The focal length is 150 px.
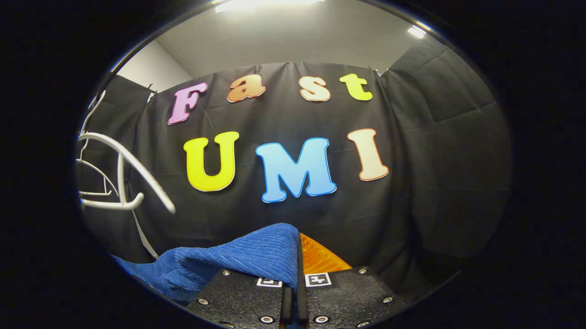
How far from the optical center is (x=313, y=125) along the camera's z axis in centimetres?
70.4

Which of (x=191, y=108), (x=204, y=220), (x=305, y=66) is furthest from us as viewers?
(x=305, y=66)

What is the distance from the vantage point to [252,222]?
0.61 meters

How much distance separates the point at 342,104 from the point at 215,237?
104.5 centimetres

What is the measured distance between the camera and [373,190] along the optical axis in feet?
2.19

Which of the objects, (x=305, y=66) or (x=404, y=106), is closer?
(x=404, y=106)

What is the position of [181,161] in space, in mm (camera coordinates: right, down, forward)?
(-589, -35, 601)

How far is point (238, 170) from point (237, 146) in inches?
5.20

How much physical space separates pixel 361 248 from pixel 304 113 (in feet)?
2.87

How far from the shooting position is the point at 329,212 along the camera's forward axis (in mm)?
645

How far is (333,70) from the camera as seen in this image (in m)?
0.79

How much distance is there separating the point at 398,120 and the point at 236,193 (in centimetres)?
102.2

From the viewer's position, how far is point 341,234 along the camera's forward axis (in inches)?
24.73

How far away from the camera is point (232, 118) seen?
2.238 ft

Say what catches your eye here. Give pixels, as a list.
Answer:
- blue garment (238, 262)
- white hanger (121, 177)

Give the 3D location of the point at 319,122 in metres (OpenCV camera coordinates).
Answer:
(0.132, -0.265, 0.709)

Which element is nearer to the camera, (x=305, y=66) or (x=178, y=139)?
(x=178, y=139)

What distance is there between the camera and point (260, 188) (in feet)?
2.10
